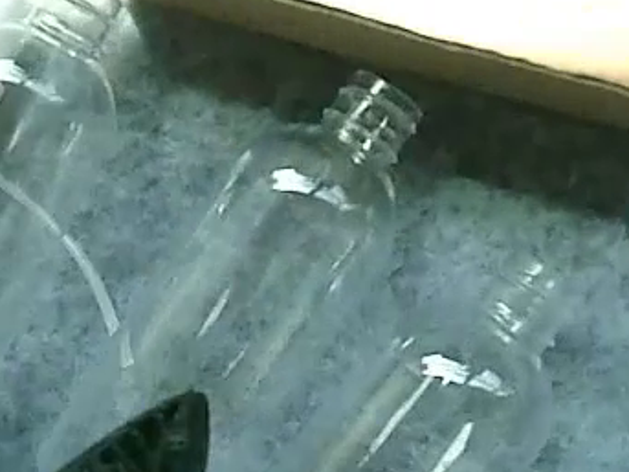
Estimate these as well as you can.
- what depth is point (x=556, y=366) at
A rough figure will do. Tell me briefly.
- Its depth is about 189 mm.
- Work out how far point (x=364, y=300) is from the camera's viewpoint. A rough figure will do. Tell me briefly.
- 200 mm, roughly.
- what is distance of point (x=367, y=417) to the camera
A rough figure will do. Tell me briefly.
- It's 197 mm away.
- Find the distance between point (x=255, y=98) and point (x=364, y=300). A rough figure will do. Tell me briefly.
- 58 mm
